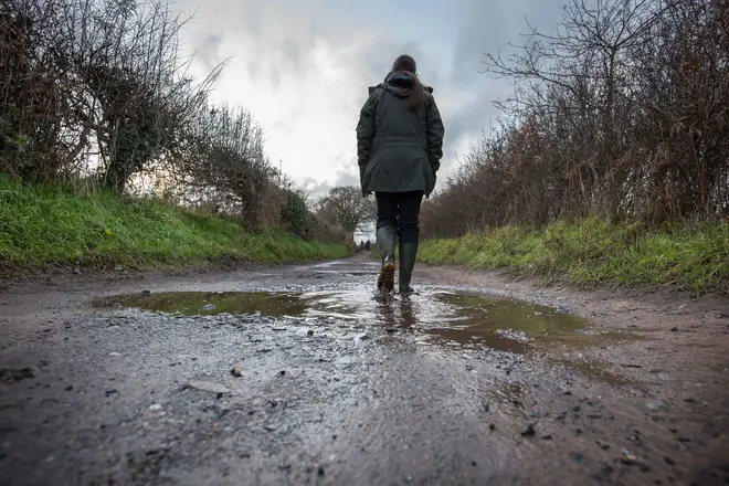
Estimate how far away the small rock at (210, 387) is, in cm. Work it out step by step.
Opposite edges: (187, 382), (229, 391)
Actual span ≈ 13.6 cm
Span in pixels = √((229 - 187)² + (391 - 382)²) = 43 px
Focal length ≈ 370 px
Distance = focal length · actual span / span in pixels = 370 · 13.6 / 43 = 117.0 cm
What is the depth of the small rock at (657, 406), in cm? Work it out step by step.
Opposite edges: (645, 405), (666, 405)
Actual span ≈ 5.8 cm
Span in pixels = 666 - 645 = 21 px
Distance = focal length · actual span / span in pixels = 370 · 5.8 / 21 = 102.2 cm
